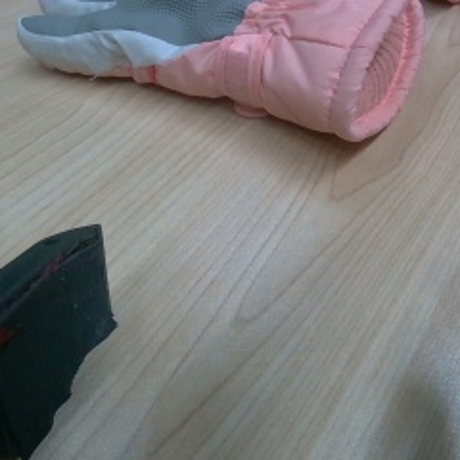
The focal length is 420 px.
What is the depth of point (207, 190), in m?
0.16
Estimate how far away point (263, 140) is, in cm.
17.7
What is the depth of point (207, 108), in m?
0.19
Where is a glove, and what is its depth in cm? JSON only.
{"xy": [311, 62], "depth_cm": 15.1}
